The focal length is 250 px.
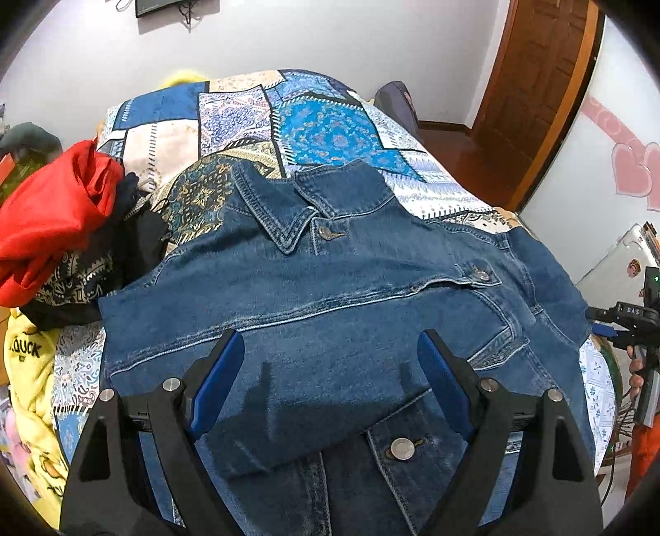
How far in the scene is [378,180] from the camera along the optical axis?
0.962 feet

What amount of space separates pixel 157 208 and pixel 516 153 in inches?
80.56

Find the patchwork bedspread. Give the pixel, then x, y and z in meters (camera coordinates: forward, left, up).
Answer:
(322,124), at (0.436, 0.017, 0.274)

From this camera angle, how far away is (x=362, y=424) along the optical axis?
0.430 ft

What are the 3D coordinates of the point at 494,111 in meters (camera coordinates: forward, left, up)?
(1.363, -1.252, 1.182)

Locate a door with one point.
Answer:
(536, 83)

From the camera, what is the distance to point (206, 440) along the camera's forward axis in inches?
4.55

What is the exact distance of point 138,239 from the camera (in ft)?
0.804

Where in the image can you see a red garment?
[54, 215]

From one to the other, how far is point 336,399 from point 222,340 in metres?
0.084

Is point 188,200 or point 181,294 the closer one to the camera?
point 181,294

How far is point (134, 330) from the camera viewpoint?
182mm

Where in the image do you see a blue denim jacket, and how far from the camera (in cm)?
[330,289], 20.7 cm

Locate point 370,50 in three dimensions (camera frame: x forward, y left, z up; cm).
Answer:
(103.2, -22.3, 122.4)

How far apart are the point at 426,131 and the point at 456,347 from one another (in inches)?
75.26

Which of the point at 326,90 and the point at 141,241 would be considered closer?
the point at 141,241

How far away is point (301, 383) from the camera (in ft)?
0.485

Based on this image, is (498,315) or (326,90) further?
(326,90)

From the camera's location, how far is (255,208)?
0.223 metres

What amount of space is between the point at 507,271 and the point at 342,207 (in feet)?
0.724

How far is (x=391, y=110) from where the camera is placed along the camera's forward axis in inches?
48.40
